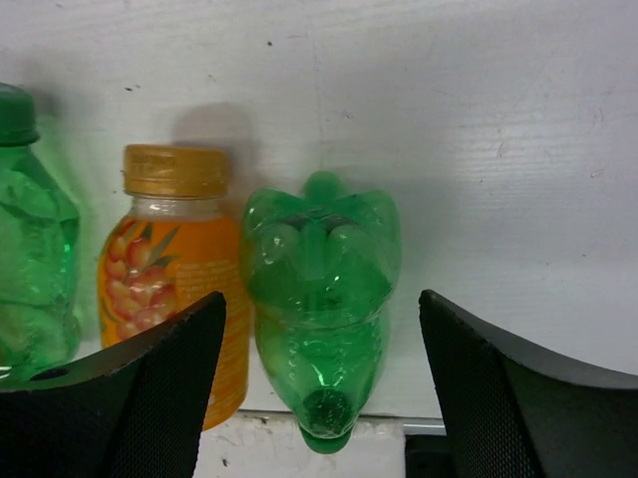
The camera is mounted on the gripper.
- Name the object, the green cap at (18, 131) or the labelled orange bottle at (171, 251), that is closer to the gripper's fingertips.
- The labelled orange bottle
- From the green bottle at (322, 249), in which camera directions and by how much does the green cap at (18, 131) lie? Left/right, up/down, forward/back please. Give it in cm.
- Left: 12.2 cm / up: 4.7 cm / forward: 3.2 cm
